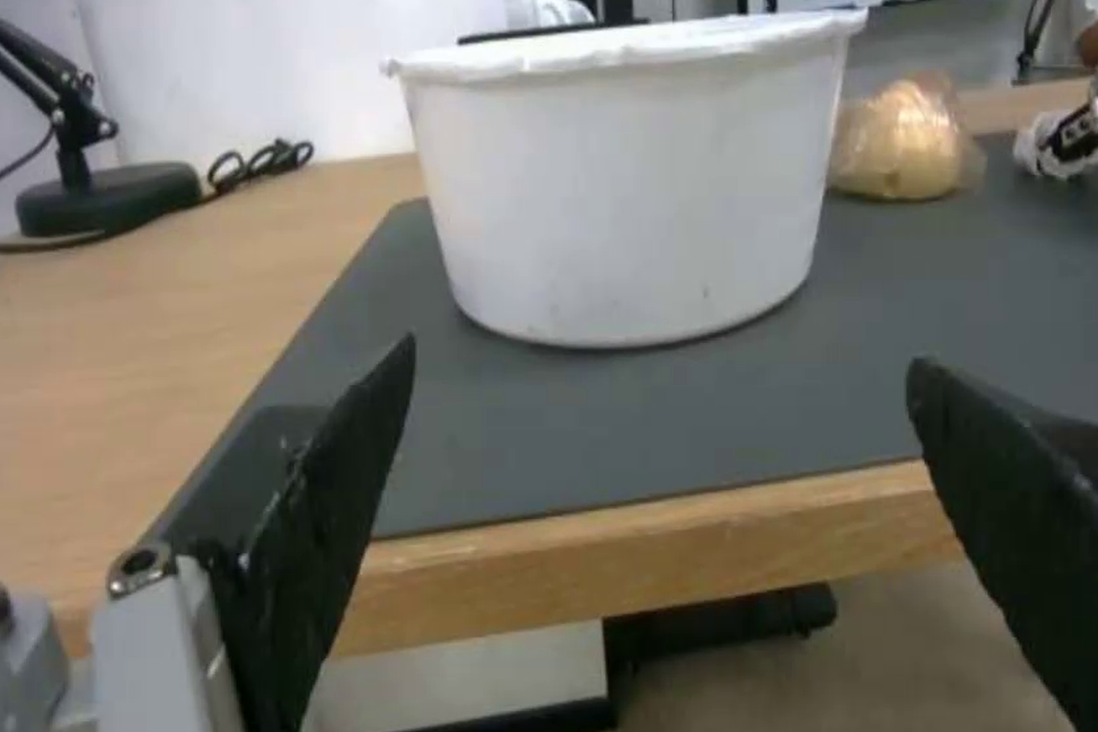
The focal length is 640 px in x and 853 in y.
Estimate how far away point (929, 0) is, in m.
2.743
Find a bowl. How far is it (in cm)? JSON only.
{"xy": [624, 176], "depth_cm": 23.6}
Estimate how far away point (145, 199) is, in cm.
56.7
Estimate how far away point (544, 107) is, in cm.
22.7
